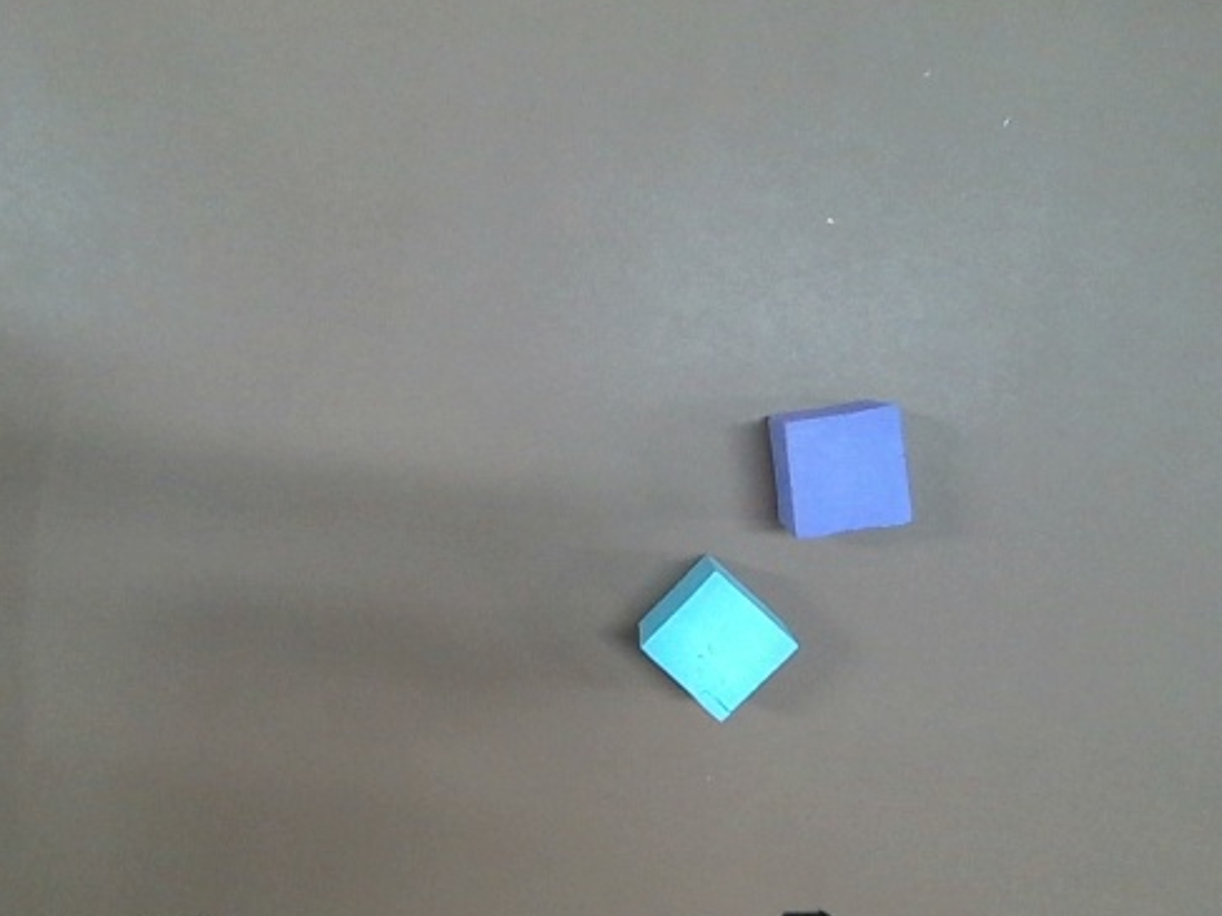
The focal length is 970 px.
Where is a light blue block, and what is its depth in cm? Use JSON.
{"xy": [711, 633], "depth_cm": 51.6}
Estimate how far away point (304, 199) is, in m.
0.543
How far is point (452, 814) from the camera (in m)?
0.603
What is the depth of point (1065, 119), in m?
0.509
